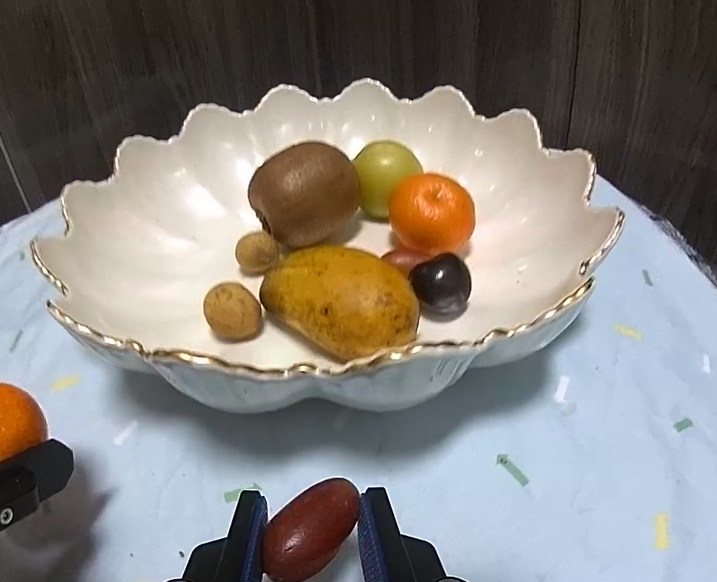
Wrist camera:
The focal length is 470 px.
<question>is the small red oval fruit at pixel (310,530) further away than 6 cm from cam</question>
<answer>yes</answer>
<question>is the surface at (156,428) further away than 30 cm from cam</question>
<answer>no</answer>
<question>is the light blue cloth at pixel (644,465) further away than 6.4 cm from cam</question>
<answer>yes</answer>
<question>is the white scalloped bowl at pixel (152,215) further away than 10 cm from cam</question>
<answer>yes</answer>
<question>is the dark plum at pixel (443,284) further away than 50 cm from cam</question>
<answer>no</answer>
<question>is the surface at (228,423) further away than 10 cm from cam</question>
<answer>yes</answer>
